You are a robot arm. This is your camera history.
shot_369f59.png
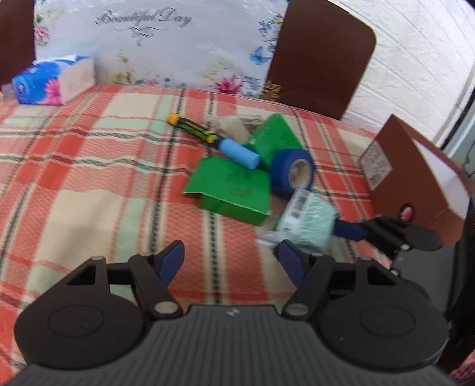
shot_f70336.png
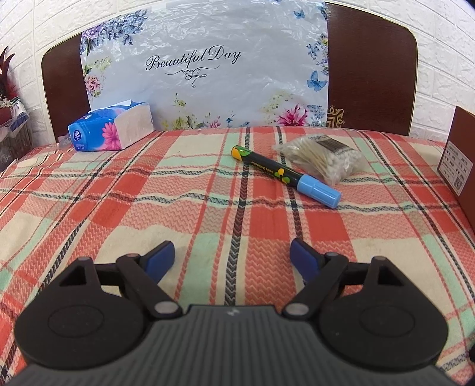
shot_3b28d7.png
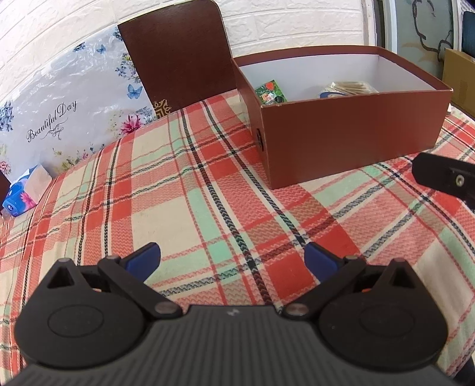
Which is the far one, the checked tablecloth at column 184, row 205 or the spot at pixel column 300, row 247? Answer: the checked tablecloth at column 184, row 205
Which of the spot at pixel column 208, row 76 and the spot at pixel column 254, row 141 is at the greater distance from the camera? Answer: the spot at pixel column 208, row 76
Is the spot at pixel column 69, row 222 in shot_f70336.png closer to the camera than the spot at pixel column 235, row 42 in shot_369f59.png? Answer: yes
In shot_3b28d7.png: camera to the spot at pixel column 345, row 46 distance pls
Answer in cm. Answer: 28.3 cm
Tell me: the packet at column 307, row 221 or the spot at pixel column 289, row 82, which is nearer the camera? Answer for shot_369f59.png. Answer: the packet at column 307, row 221
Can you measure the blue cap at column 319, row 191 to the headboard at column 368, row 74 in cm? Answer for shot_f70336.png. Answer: 30.5 cm
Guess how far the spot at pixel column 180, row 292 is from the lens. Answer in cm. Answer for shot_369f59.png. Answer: 15.0 cm
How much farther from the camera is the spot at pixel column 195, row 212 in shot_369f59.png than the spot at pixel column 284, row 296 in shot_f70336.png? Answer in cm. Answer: 7.7 cm
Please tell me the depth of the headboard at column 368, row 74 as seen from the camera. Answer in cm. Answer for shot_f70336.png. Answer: 31.1 cm
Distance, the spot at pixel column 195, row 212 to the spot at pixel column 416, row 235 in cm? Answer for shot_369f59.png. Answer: 21.7 cm
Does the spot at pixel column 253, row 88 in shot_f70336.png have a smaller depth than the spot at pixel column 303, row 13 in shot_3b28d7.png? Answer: yes
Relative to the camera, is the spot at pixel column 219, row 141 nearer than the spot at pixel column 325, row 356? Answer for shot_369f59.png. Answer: no
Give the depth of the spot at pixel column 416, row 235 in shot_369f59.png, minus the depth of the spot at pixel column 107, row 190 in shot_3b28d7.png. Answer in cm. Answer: -16.9 cm
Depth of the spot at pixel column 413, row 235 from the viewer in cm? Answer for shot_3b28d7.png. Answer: 15.9 cm
